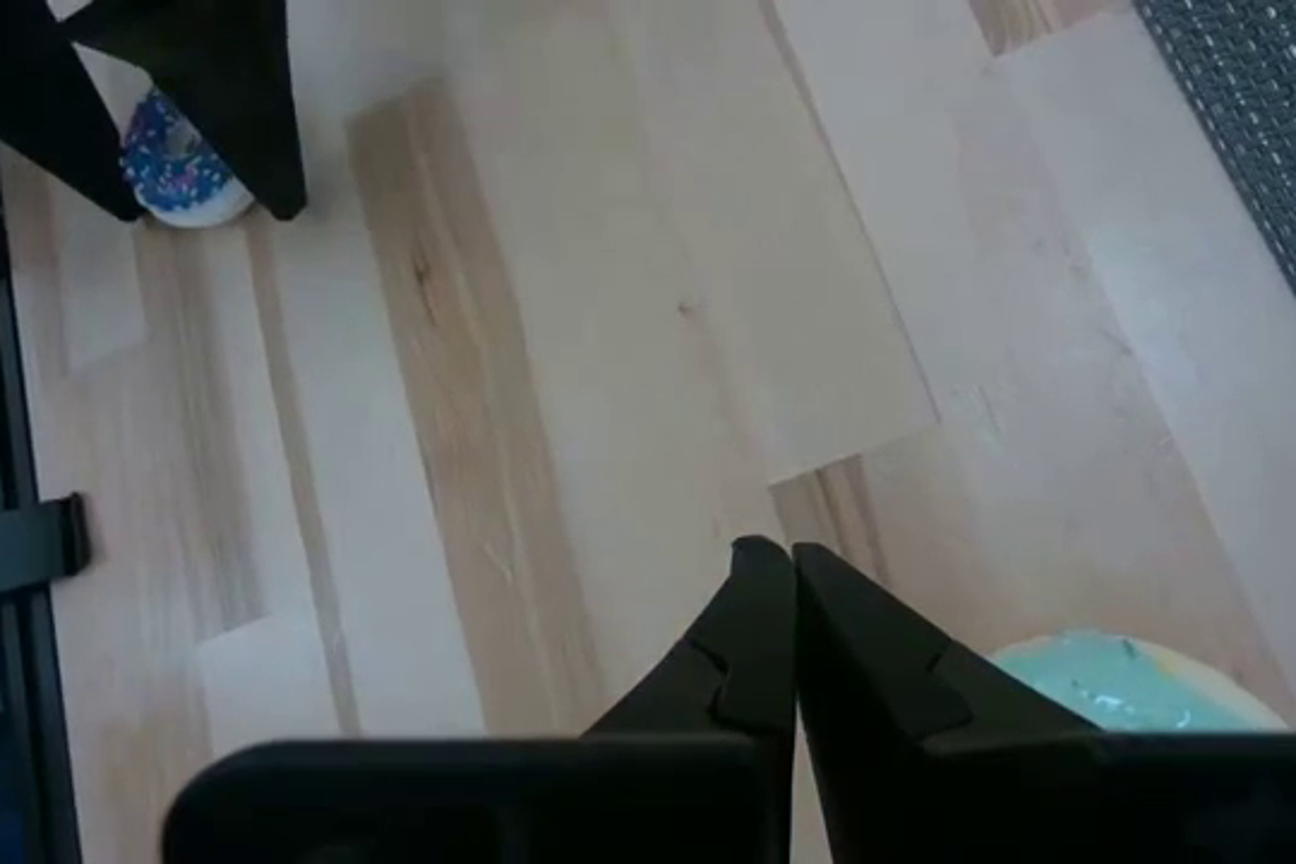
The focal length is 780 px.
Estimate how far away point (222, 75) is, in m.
0.20
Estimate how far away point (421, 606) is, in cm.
20.9
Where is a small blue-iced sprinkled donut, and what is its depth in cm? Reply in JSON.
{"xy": [188, 188], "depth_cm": 23.0}
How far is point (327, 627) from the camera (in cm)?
21.6
